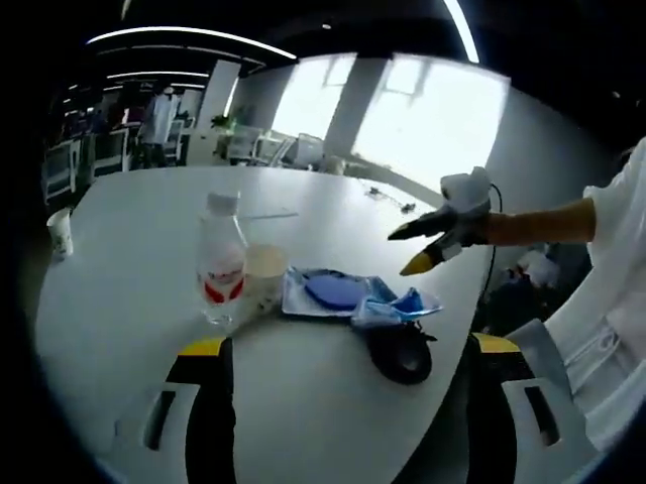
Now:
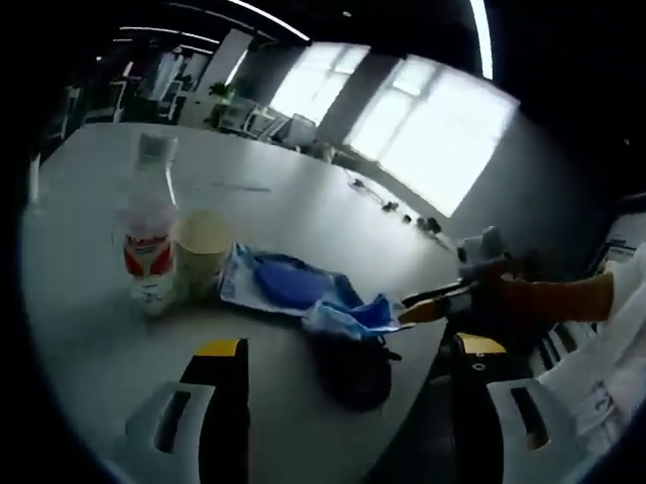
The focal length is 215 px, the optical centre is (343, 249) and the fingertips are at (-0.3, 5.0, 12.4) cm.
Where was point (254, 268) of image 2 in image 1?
[304, 284]
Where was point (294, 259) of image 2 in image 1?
[333, 271]
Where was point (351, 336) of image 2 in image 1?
[393, 321]
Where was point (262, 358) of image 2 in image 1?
[323, 354]
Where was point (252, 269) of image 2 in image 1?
[303, 285]
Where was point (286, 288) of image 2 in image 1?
[333, 296]
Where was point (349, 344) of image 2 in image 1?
[393, 328]
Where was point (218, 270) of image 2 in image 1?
[280, 289]
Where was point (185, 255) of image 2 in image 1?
[251, 281]
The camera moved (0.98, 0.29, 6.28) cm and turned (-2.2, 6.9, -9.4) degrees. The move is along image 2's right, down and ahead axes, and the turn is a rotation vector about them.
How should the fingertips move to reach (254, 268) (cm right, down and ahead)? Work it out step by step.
Match in image 1: (304, 284)
Lens distortion: too large to triangulate
Estimated depth ≈ 28.9 cm
Right of the camera ≈ -12.8 cm
Down from the camera ≈ 2.8 cm
From the fingertips = (right, down, depth) − fingertips = (-12.8, 2.8, 28.9) − (-0.3, 5.0, 12.4) = (-12.5, -2.2, 16.5) cm
Between the fingers? no
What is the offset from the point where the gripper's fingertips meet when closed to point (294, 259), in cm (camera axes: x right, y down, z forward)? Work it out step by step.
Match in image 1: (333, 271)
Lens distortion: too large to triangulate
Estimated depth ≈ 36.2 cm
Right of the camera ≈ -8.5 cm
Down from the camera ≈ 1.8 cm
From the fingertips = (right, down, depth) − fingertips = (-8.5, 1.8, 36.2) − (-0.3, 5.0, 12.4) = (-8.2, -3.2, 23.8) cm
Between the fingers? no
